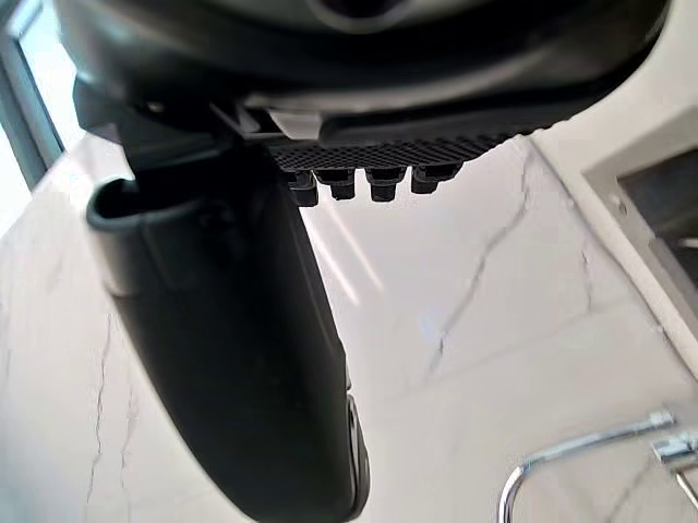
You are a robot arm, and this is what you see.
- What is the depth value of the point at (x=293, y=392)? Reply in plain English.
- The depth is 59 mm.
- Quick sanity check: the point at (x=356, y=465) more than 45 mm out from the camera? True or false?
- True
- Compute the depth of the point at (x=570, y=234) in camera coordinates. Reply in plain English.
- 457 mm or so.
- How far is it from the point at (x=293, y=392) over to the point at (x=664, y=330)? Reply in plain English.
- They're about 549 mm apart.
